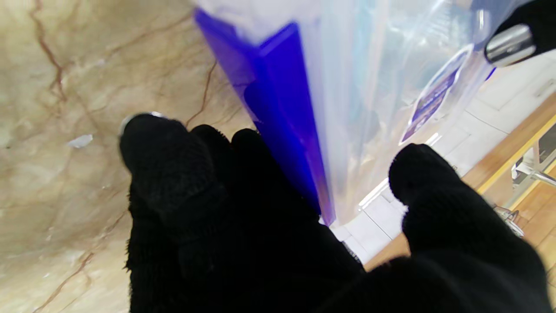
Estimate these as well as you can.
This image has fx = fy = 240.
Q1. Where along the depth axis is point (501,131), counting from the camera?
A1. Approximately 51.1 centimeters

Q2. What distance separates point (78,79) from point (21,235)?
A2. Approximately 9.7 centimeters

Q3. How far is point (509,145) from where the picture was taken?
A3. Approximately 48.6 centimeters

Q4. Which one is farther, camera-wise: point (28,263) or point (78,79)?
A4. Point (28,263)

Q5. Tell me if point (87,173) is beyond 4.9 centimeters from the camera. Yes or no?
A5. Yes

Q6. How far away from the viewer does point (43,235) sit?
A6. Approximately 13.1 centimeters

